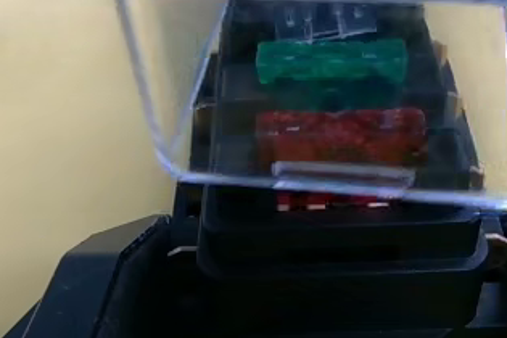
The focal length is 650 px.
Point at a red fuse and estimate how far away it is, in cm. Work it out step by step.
Pixel: (379, 137)
Edge pixels: (258, 137), (425, 137)
Size in pixels = 425 - 258 = 167 px
Physical size ≈ 2.1 cm
Depth = focal length × physical size / size in pixels = 650 × 2.1 / 167 = 8.2 cm
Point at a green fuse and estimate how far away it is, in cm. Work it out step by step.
Pixel: (300, 61)
Edge pixels: (256, 61), (406, 61)
Size in pixels = 406 - 256 = 150 px
Physical size ≈ 1.9 cm
Depth = focal length × physical size / size in pixels = 650 × 1.9 / 150 = 8.2 cm
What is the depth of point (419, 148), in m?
0.079
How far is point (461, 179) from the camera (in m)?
0.078
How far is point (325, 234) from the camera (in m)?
0.081
